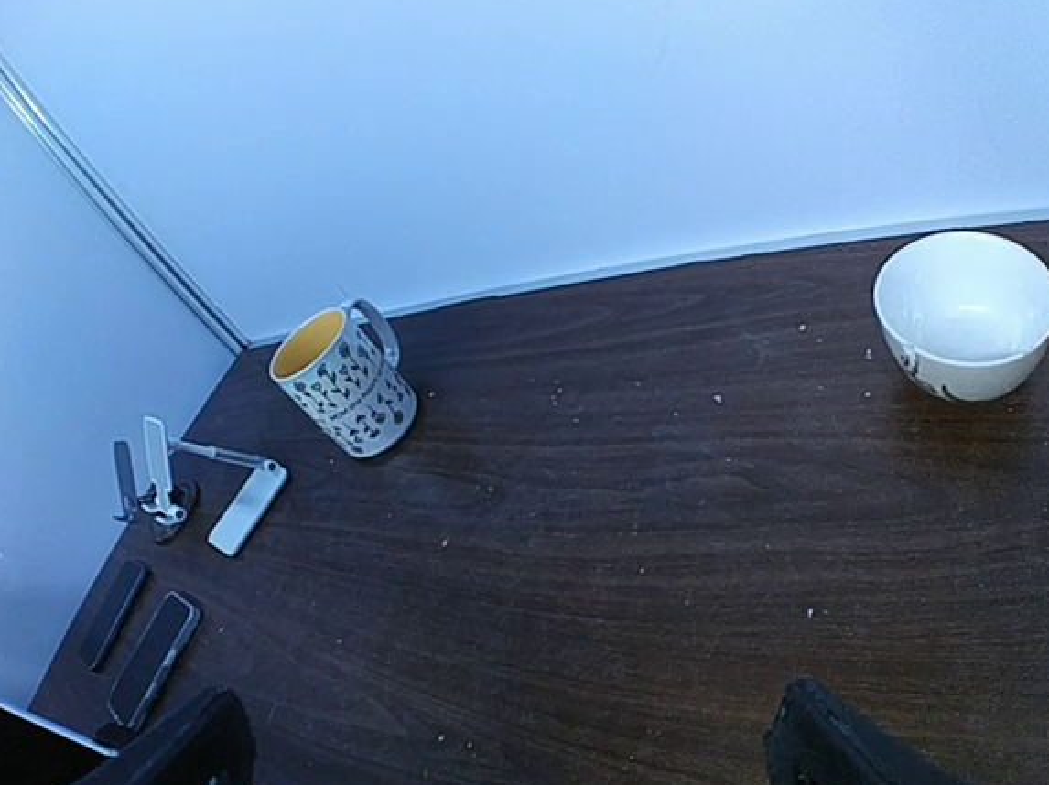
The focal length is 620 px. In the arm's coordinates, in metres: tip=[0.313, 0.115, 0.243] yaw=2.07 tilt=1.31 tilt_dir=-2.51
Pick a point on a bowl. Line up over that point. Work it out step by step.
Bowl: at (963, 301)
Going straight down, the gripper lands: below the image
Error right in the image: about 0.238 m
Error up in the image: about 0.250 m
Image right, in the arm's axes = (cos(yaw), sin(yaw)) = (cos(2.07), sin(2.07)) = (-0.479, 0.878)
Image up, in the arm's axes = (-sin(yaw), cos(yaw)) = (-0.878, -0.479)
Move = error right * image right + error up * image up = 0.238 * (-0.479, 0.878) + 0.250 * (-0.878, -0.479) = (-0.334, 0.089) m
Goal = tip + move = (0.313, 0.115) + (-0.334, 0.089) = (-0.021, 0.204) m
Length of the move = sqrt((-0.334)^2 + 0.089^2) = 0.346 m
Already lined up (within 0.02 m)? 0.346 >= 0.02, so no
